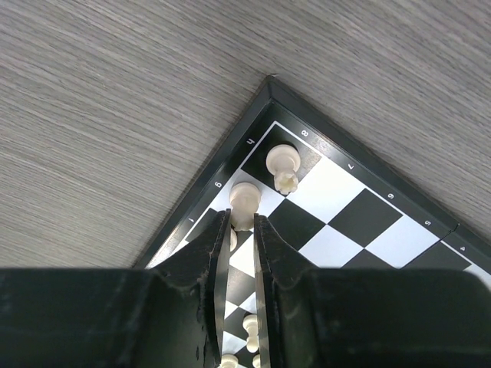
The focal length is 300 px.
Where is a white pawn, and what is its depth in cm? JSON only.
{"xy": [284, 160], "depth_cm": 15.1}
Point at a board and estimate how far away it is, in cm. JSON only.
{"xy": [354, 215], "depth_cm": 17.6}
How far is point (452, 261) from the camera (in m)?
0.190
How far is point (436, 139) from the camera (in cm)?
16.7
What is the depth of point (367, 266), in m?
0.195
